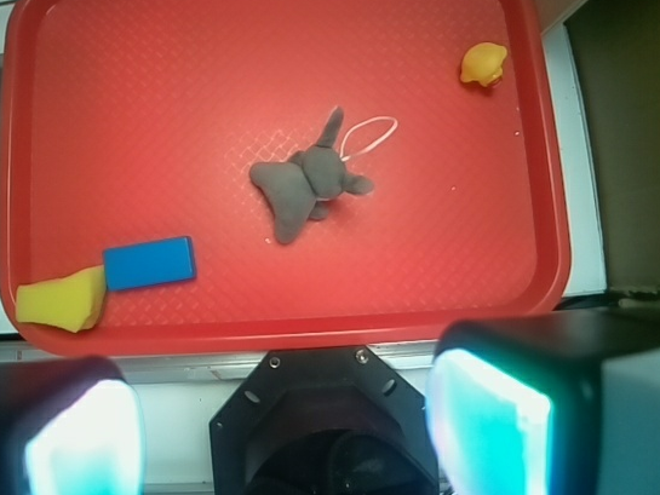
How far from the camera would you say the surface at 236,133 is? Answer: Depth: 28.2 centimetres.
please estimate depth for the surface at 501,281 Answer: Around 29.9 centimetres.
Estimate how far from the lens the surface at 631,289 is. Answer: Roughly 29.8 centimetres from the viewpoint.
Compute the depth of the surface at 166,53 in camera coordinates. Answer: It's 27.8 centimetres away.
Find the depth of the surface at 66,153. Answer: Estimated at 26.7 centimetres.
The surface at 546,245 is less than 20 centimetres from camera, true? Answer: No
